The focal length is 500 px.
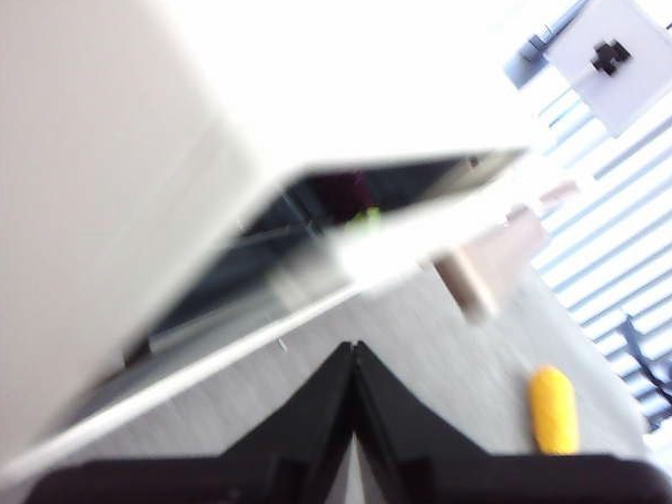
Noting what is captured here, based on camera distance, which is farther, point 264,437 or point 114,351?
point 114,351

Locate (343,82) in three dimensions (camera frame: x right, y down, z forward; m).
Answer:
(0.002, -0.044, 0.131)

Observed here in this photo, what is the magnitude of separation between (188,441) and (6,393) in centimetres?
13.9

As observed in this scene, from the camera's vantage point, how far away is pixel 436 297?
57.8cm

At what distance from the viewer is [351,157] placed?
0.113 metres

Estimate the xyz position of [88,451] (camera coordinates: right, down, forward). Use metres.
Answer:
(-0.116, 0.094, 0.241)

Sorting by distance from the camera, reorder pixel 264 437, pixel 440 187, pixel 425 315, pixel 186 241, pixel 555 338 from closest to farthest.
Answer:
1. pixel 264 437
2. pixel 186 241
3. pixel 440 187
4. pixel 425 315
5. pixel 555 338

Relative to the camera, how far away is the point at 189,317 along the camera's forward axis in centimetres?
19.9

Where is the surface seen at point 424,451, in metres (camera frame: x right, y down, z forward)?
(0.014, 0.031, 0.078)

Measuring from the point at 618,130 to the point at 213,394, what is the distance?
3.872 feet

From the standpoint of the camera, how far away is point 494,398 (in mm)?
525

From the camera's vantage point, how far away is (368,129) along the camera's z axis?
0.128 metres

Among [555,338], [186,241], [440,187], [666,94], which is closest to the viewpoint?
[186,241]

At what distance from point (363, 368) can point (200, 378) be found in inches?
8.35

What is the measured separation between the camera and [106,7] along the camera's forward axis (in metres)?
0.100

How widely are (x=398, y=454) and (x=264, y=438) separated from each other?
0.074ft

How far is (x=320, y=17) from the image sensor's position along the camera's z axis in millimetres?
147

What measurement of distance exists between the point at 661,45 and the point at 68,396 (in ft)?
4.307

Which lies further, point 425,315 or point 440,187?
point 425,315

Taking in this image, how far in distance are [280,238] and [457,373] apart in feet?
1.176

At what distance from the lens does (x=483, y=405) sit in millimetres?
501

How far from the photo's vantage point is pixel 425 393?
1.472 feet

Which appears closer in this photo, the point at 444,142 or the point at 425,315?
the point at 444,142
